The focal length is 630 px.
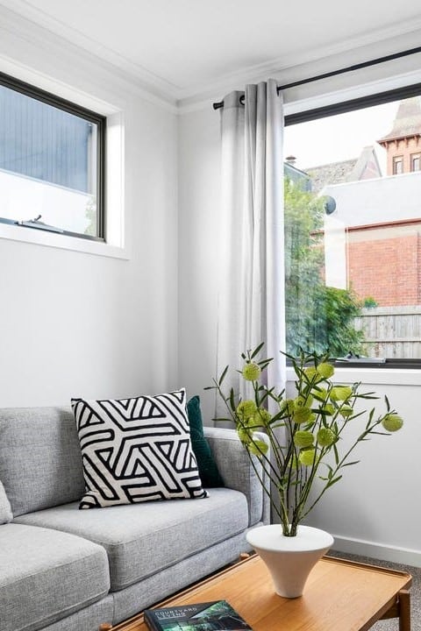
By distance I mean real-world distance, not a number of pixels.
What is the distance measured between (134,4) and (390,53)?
1299mm

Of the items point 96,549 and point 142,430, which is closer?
point 96,549

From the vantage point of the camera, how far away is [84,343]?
3.22 m

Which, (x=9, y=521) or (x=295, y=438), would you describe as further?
(x=9, y=521)

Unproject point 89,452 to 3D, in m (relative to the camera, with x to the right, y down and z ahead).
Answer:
(-0.49, 0.56, 2.55)

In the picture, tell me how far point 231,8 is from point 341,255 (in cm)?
139

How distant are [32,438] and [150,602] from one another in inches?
31.2

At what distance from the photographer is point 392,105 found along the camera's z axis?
3.35 metres

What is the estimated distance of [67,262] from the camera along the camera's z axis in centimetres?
314

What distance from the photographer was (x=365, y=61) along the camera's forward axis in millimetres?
3254

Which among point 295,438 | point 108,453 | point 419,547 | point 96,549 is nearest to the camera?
point 295,438

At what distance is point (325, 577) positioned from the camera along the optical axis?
185 cm

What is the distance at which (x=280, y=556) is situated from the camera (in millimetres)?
1656

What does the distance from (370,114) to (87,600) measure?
278 centimetres

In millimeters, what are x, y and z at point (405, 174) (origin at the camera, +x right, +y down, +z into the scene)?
(1026, -740, 3297)

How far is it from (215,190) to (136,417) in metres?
1.66

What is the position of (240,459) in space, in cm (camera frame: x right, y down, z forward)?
(14, 64, 280)

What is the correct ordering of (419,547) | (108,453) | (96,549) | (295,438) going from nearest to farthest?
(295,438) < (96,549) < (108,453) < (419,547)

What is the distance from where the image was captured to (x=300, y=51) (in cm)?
335

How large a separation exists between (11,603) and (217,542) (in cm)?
102

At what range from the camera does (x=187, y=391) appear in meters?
3.83

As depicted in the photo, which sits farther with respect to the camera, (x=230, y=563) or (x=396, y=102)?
(x=396, y=102)

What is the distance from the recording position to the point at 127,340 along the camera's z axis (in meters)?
3.49
